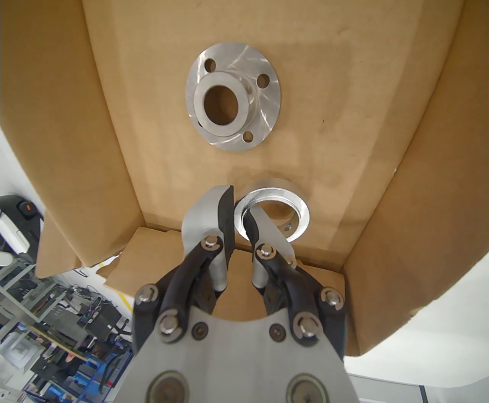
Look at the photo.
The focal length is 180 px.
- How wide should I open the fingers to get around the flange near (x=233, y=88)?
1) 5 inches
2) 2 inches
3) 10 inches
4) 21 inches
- 2
